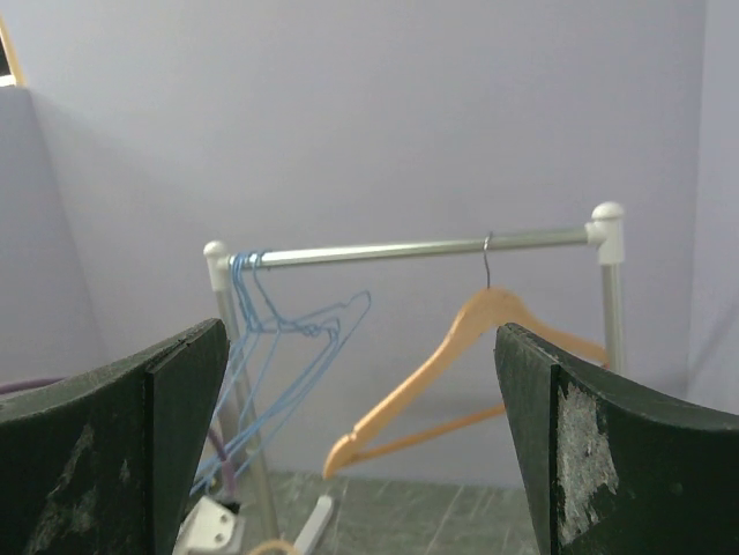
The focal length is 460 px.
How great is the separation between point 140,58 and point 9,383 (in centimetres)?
67.0

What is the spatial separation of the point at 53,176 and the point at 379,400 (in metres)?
0.844

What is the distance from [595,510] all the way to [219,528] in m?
0.388

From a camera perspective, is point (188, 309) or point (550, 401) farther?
point (188, 309)

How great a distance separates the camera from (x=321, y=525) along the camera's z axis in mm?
825

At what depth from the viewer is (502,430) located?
0.857 m

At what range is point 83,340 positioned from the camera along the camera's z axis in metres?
1.011

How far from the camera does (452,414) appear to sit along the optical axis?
0.883 m

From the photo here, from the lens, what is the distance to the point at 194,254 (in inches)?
37.20

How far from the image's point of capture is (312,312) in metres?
0.904

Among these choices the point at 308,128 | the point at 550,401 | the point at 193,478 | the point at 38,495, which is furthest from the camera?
the point at 308,128

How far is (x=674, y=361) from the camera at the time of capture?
29.63 inches

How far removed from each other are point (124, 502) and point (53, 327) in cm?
106.4

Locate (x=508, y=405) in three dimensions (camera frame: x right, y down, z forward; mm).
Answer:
(39, 39, 134)

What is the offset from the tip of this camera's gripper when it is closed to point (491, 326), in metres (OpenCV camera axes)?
(0.136, 0.044, 0.384)

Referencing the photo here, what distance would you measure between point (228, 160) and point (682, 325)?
857mm

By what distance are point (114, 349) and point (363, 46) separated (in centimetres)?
87.1

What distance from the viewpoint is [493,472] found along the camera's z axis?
0.890 metres

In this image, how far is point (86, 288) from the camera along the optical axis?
1.023m

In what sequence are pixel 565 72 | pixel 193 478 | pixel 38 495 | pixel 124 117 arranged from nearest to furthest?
1. pixel 38 495
2. pixel 193 478
3. pixel 565 72
4. pixel 124 117

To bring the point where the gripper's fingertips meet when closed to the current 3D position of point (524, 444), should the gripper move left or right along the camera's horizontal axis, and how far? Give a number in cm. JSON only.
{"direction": "right", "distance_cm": 4.2}

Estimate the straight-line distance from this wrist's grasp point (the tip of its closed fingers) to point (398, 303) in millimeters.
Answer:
707

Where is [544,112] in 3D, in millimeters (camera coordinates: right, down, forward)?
(264, -256, 717)

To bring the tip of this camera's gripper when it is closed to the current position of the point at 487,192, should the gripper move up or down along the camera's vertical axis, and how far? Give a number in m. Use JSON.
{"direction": "up", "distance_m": 0.155}

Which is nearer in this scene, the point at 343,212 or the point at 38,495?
the point at 38,495

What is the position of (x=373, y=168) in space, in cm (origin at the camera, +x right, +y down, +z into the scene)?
(-0.8, -18.8, 80.9)
